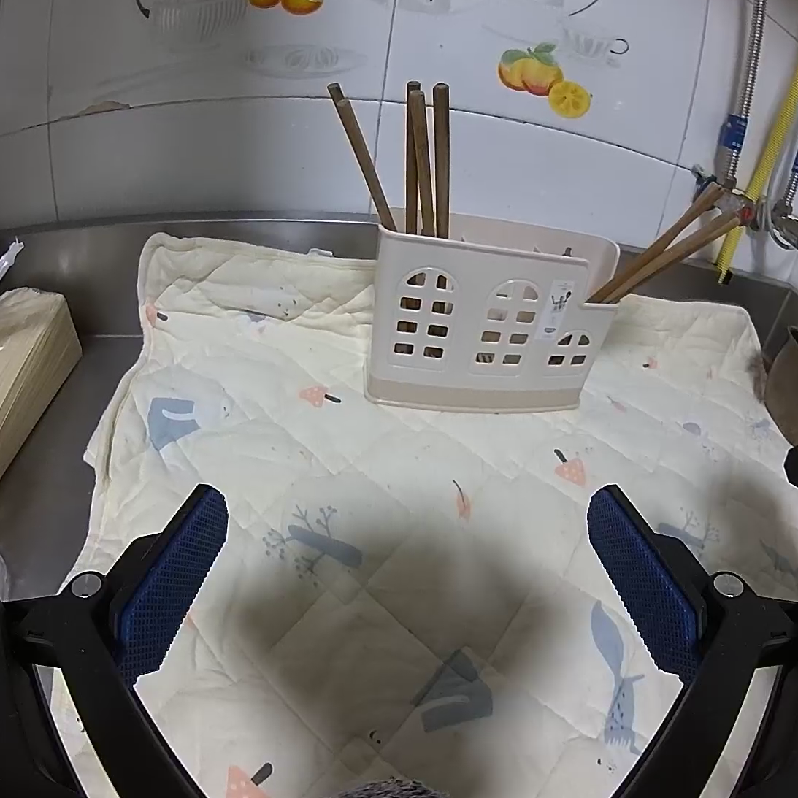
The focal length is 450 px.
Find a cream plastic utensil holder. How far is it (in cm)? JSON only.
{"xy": [485, 320], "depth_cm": 31.6}
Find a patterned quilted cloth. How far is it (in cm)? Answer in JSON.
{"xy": [409, 604], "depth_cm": 22.2}
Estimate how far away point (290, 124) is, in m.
0.343
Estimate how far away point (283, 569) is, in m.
0.228
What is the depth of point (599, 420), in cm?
37.3
